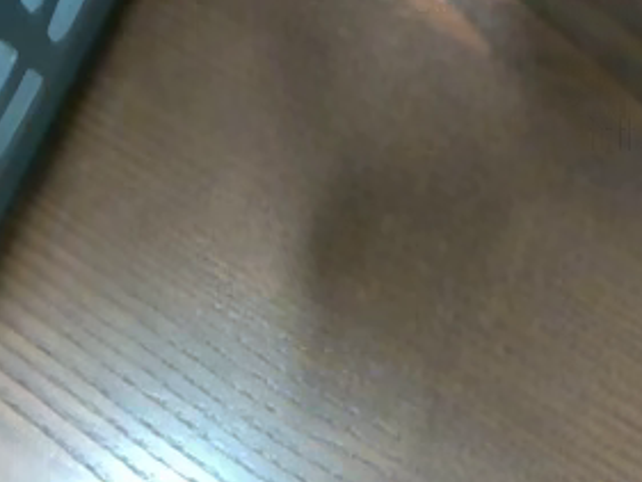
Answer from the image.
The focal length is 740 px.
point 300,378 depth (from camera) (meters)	0.234
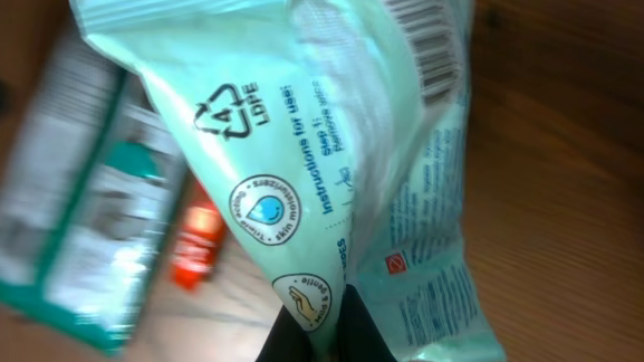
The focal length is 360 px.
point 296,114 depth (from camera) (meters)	0.074
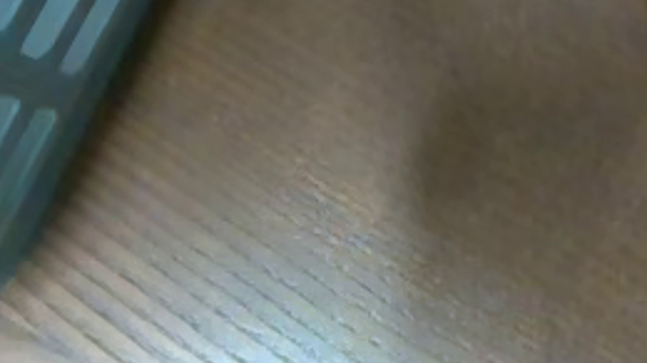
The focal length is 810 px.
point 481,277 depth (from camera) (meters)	0.231
